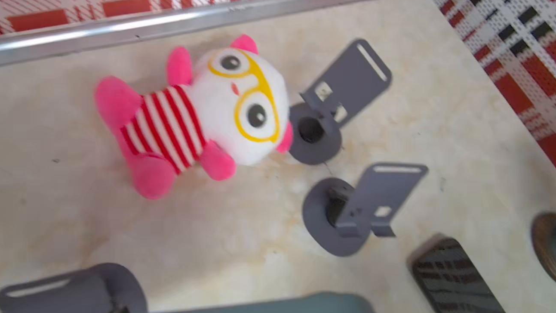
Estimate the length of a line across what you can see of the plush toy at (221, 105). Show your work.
True size ~ 17.6 cm
Endpoints: (120, 148), (283, 79)
Size in pixels = sqrt((283 - 120)**2 + (148 - 79)**2) = 177 px
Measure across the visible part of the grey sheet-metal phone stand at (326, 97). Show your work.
True size ~ 5.6 cm
Endpoints: (311, 85), (353, 117)
Size in pixels = sqrt((353 - 311)**2 + (117 - 85)**2) = 53 px
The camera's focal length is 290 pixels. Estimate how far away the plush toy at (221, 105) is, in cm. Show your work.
Distance = focal length * true size / size in pixels = 290 * 17.6 / 177 = 28.8 cm
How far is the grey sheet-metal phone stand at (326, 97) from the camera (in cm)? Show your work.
Distance = focal length * true size / size in pixels = 290 * 5.6 / 53 = 30.6 cm
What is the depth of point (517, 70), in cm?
48.9
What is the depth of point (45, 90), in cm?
33.9
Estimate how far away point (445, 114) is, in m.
0.431
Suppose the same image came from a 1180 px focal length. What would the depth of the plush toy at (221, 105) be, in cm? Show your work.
Distance = focal length * true size / size in pixels = 1180 * 17.6 / 177 = 117.3 cm
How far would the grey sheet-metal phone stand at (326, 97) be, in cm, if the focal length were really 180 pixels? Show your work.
Distance = focal length * true size / size in pixels = 180 * 5.6 / 53 = 19.0 cm
